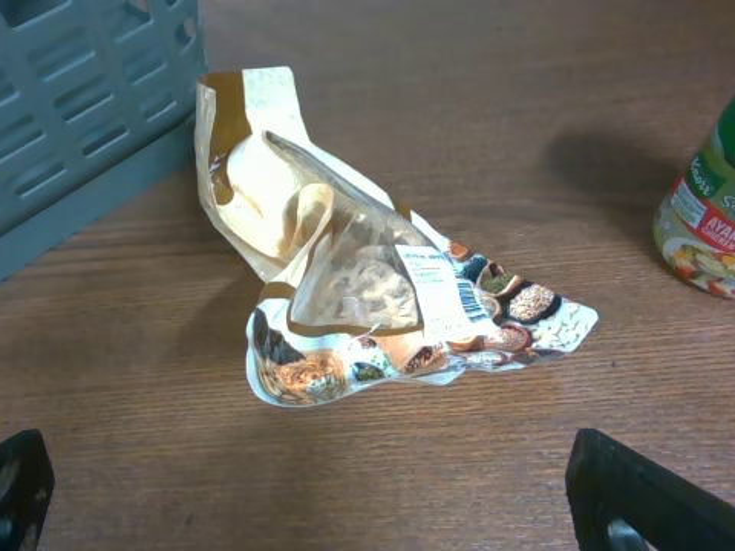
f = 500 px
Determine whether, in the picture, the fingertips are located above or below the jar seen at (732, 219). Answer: below
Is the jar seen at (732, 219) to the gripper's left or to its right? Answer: right
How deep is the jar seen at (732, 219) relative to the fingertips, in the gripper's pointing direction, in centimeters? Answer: 11.3
